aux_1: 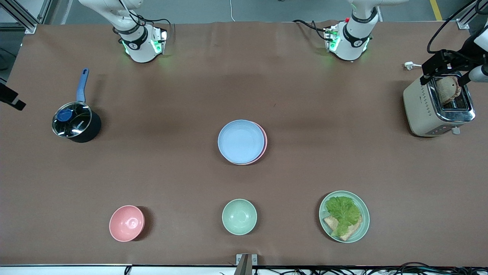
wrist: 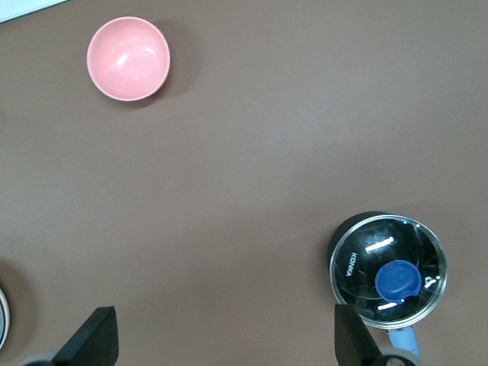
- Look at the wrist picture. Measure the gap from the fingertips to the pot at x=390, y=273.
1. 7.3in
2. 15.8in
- 2
